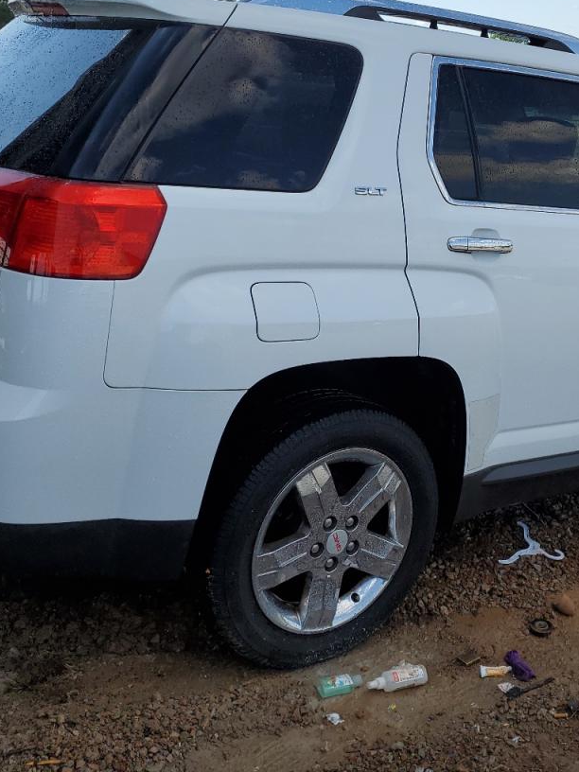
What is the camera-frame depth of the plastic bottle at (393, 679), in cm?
288.9
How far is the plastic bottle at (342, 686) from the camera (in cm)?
284.4
